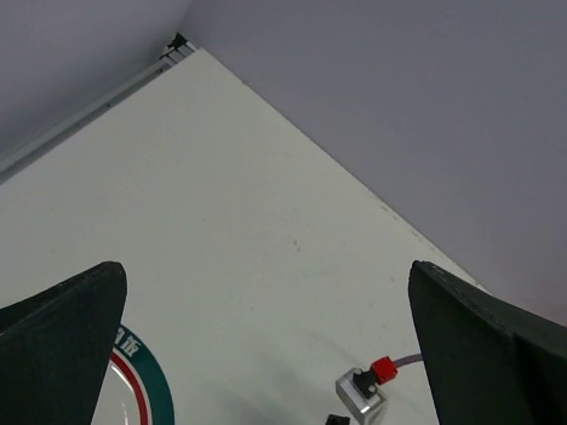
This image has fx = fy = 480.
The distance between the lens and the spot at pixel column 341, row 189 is 79 centimetres.
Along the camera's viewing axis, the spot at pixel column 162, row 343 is 46 centimetres out.
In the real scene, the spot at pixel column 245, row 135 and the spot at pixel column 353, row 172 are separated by 22 centimetres, point to point.
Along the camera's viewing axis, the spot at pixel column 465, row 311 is 10 centimetres out.
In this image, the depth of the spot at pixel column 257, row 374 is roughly 50 centimetres.
